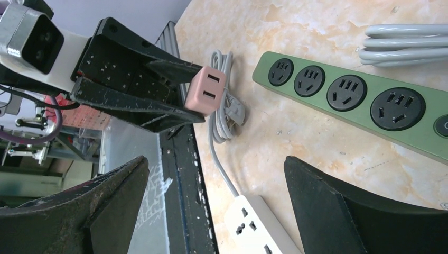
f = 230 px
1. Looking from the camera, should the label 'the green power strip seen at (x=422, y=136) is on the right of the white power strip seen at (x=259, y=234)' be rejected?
no
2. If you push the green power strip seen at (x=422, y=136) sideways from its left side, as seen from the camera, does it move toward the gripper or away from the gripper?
away from the gripper
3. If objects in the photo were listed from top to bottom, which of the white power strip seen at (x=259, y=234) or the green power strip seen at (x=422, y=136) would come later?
the white power strip
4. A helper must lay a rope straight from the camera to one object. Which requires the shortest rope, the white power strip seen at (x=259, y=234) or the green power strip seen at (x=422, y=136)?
the green power strip
